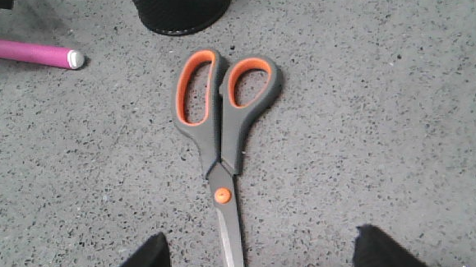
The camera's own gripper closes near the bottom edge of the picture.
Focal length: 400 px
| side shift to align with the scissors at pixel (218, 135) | left by 2.9 centimeters |
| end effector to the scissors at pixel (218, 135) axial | 15.7 centimeters |
